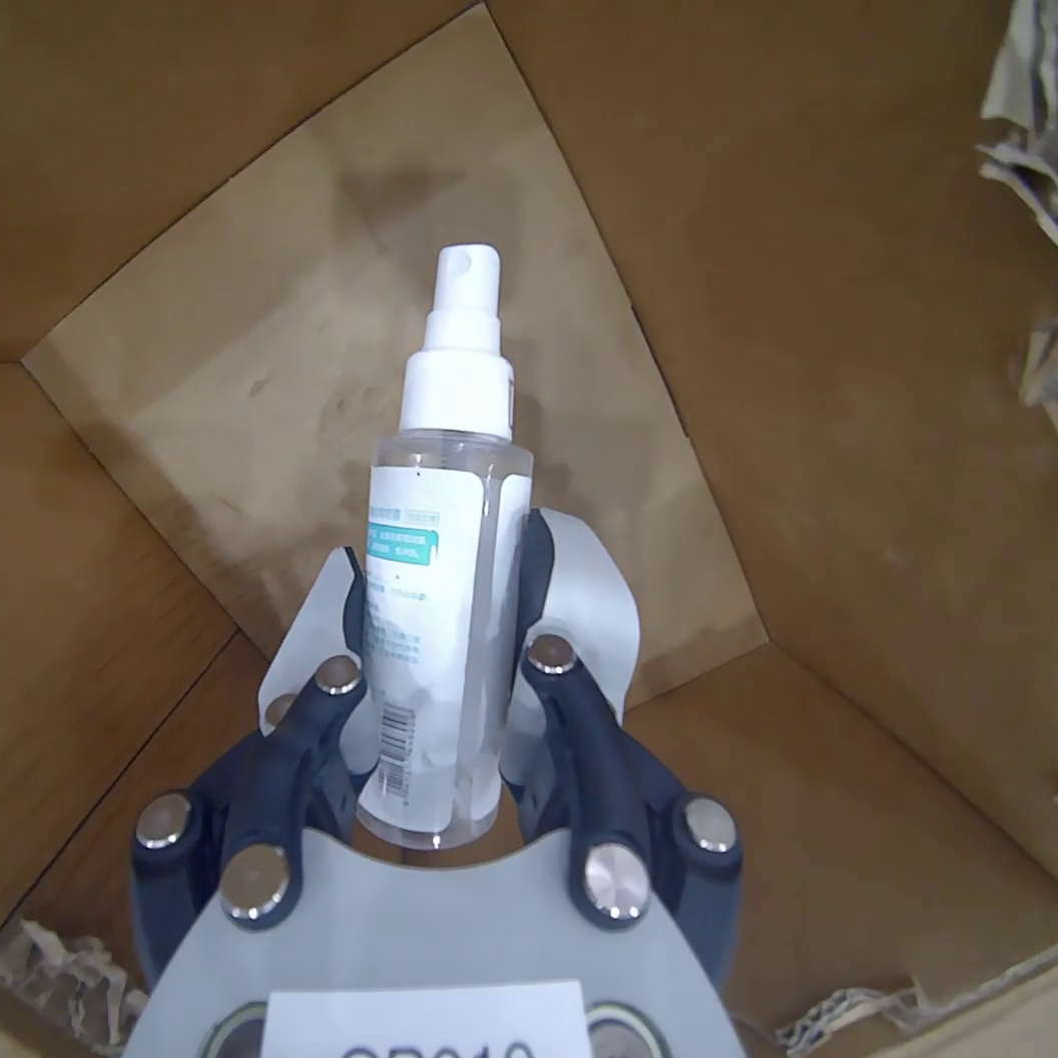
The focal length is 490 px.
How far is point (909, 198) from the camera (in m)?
0.068
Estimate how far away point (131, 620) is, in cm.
17.6
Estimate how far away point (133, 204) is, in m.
0.143
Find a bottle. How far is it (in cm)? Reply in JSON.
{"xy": [453, 479], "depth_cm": 9.4}
